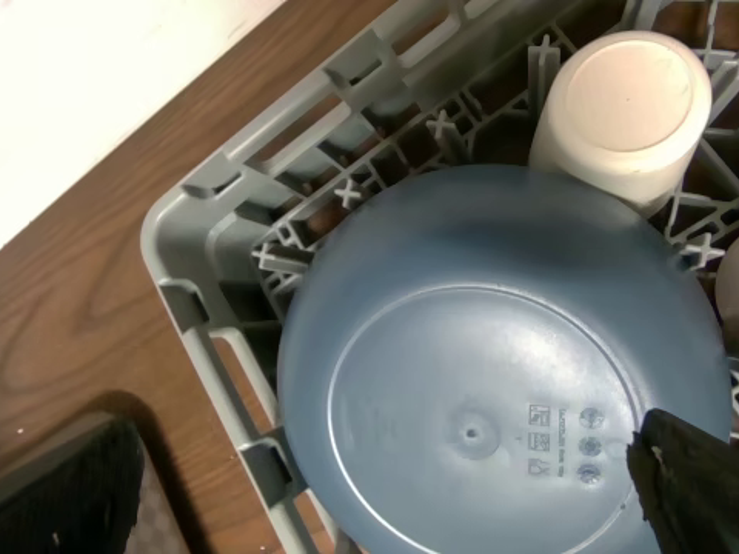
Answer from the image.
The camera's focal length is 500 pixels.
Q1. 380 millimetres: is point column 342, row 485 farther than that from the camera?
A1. no

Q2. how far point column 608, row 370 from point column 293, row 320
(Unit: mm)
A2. It's about 126 millimetres.

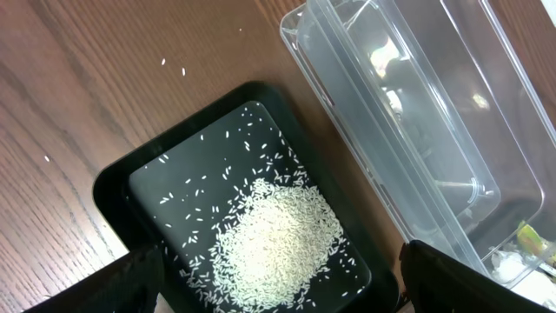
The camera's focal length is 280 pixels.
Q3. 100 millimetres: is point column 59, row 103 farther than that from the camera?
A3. yes

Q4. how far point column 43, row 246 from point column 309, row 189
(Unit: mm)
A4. It's about 262 millimetres.

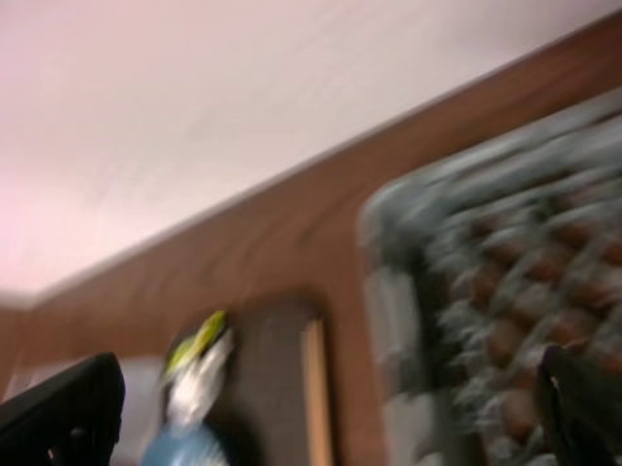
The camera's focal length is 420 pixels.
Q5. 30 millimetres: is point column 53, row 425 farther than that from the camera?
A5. yes

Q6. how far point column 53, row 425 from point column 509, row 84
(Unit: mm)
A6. It's about 447 millimetres.

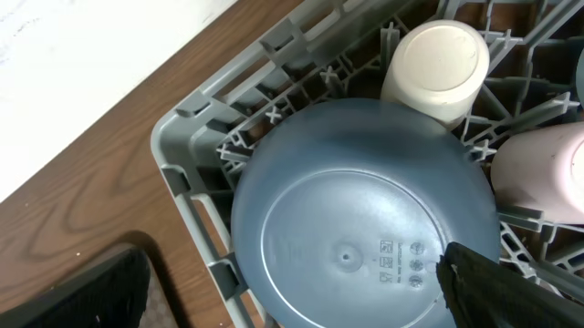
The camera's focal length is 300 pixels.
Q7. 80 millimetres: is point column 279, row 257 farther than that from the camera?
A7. yes

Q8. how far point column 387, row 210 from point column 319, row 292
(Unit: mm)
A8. It's about 73 millimetres.

